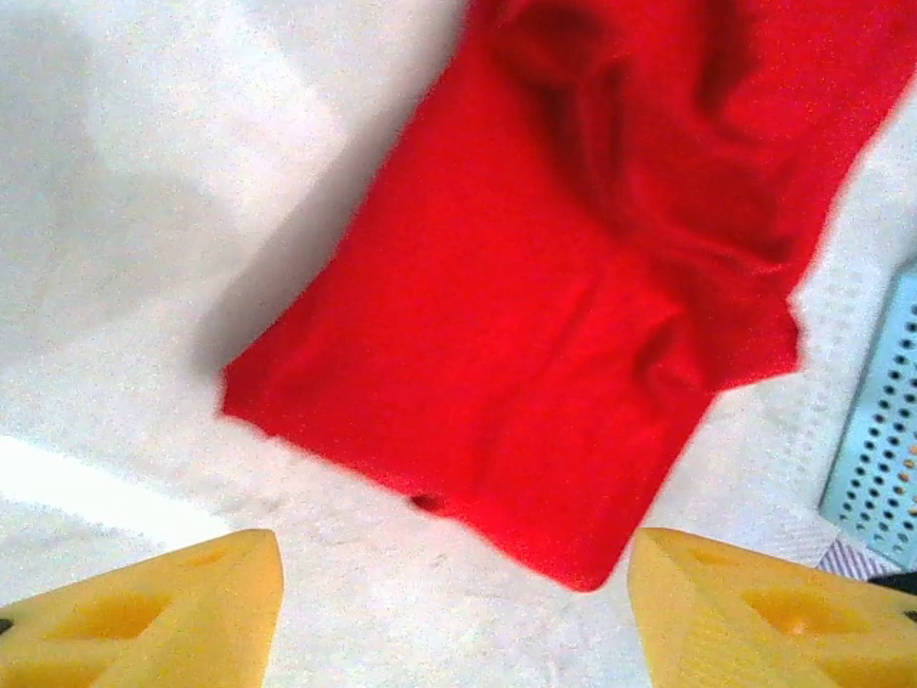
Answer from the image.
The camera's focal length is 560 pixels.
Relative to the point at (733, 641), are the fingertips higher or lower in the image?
Higher
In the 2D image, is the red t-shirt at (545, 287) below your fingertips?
No
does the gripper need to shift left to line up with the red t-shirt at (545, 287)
No
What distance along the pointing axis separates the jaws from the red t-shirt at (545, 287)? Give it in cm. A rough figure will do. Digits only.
12
